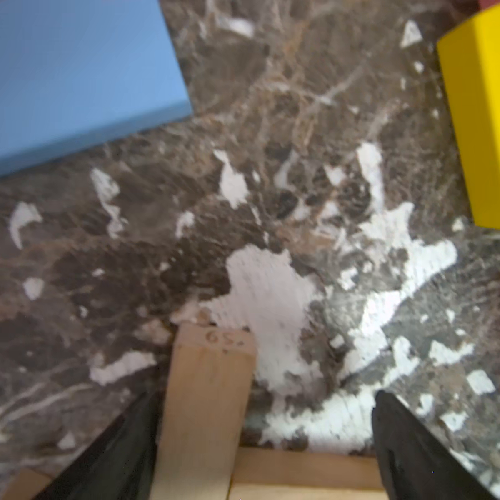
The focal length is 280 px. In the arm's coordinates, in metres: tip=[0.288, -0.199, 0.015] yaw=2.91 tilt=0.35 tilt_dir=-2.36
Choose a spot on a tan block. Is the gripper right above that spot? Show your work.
Tan block: at (205, 411)
Spot straight below the gripper: (262, 392)
Gap right in the image ≈ -0.020 m
Gap up in the image ≈ 0.007 m (measured parallel to the ground, though from here the point appears below the landing spot)
Image right, in the arm's axes = (cos(yaw), sin(yaw)) = (cos(2.91), sin(2.91)) = (-0.973, 0.230)
Image up, in the arm's axes = (-sin(yaw), cos(yaw)) = (-0.230, -0.973)
Move = gap right * image right + gap up * image up = -0.020 * (-0.973, 0.230) + 0.007 * (-0.230, -0.973) = (0.018, -0.011) m
Goal = tip + move = (0.288, -0.199) + (0.018, -0.011) = (0.306, -0.210) m
Length of the move = sqrt(0.018^2 + (-0.011)^2) = 0.021 m
Lined up (within 0.02 m)? 0.021 >= 0.02, so no
